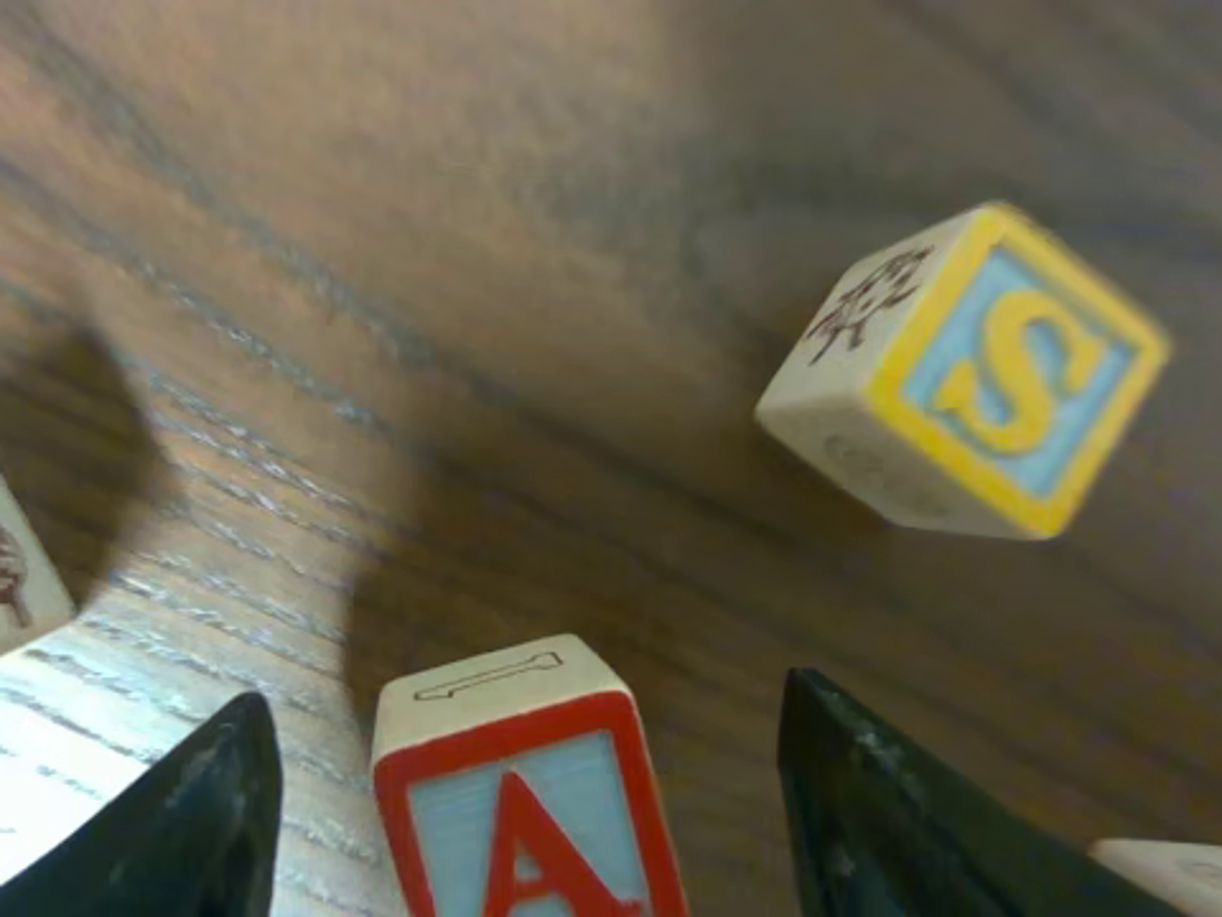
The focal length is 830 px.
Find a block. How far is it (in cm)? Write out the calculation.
Location: (512, 767)
Opposite edges: (388, 833), (650, 767)
Size in the image = sqrt((650 - 388)^2 + (833 - 767)^2) = 270 px
True size ≈ 2.9 cm
Distance from the camera = focal length * true size / size in the image = 830 * 2.9 / 270 = 8.9 cm
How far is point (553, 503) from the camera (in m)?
0.120
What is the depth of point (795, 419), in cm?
11.2
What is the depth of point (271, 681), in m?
0.115
